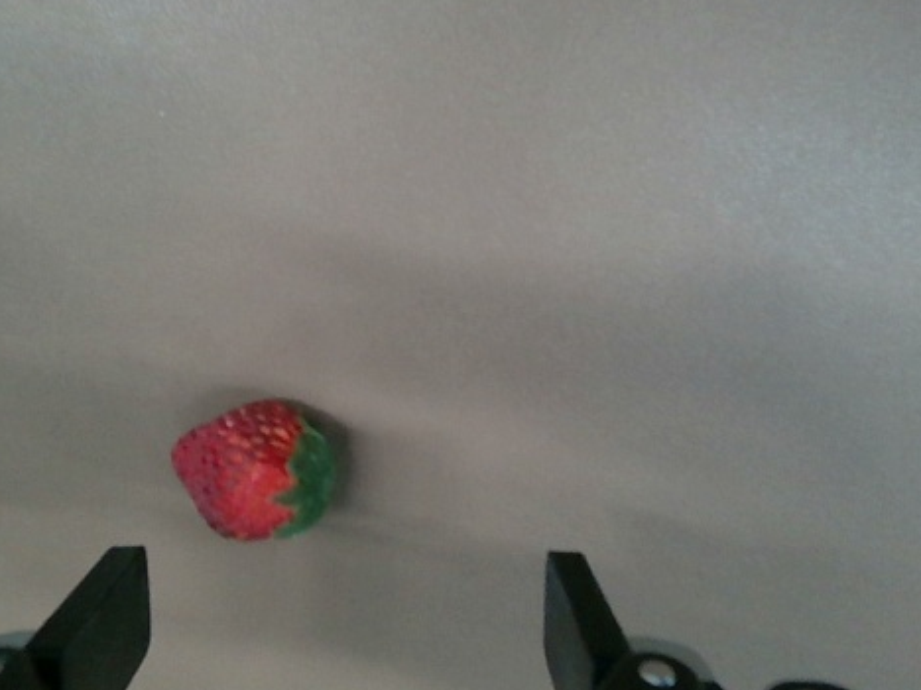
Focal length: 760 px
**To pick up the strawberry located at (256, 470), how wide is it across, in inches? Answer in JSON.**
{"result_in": 1.3}

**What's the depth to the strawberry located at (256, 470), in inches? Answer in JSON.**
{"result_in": 6.7}

